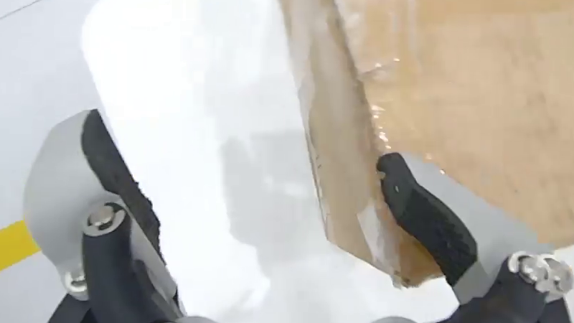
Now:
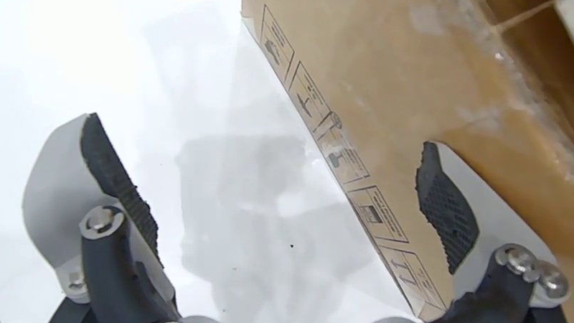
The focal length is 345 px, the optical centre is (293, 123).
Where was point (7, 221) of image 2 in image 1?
[166, 200]
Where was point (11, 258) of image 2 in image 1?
[171, 227]
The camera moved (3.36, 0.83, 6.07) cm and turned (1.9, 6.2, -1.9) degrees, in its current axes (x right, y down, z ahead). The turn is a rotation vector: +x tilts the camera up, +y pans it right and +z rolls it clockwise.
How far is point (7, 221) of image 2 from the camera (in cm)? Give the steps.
Same point in image 1: (166, 200)
Lens distortion: too large to triangulate
Depth ≈ 18.4 cm
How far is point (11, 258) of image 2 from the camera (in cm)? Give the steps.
Same point in image 1: (171, 227)
Lens distortion: too large to triangulate
Depth ≈ 18.0 cm
